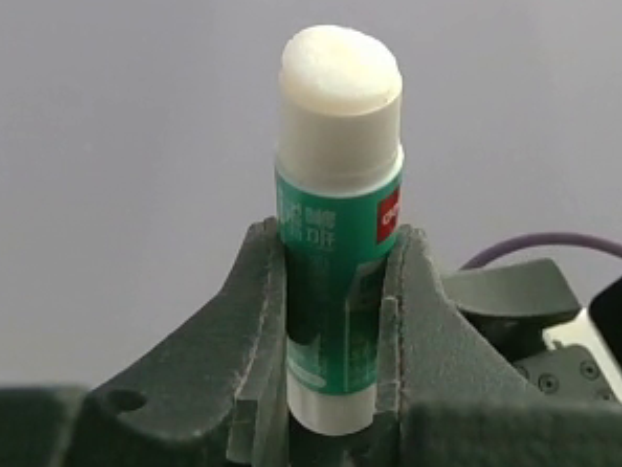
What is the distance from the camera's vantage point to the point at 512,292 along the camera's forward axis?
0.25 metres

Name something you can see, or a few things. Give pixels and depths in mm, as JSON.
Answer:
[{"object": "green-and-white glue stick", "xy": [338, 220], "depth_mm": 124}]

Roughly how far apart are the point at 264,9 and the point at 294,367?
2.389 feet

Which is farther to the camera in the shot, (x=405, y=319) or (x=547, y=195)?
(x=547, y=195)

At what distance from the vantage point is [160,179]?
0.78 meters

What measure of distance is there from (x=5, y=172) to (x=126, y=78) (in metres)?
0.14

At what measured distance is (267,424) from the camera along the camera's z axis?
0.07 m

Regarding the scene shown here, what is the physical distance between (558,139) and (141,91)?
0.41 metres

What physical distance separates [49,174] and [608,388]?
0.62 meters

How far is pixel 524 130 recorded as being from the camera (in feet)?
2.67

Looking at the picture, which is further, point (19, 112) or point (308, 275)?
point (19, 112)

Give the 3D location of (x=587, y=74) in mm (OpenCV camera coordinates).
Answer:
(286, -164, 817)

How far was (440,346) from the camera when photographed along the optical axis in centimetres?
9.1

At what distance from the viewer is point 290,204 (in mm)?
127

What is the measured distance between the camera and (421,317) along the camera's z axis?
10.0 cm

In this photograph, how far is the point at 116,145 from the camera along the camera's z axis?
0.77 metres

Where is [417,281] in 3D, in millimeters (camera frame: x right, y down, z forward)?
(15, 6, 114)

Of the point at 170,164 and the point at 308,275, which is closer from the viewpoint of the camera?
the point at 308,275
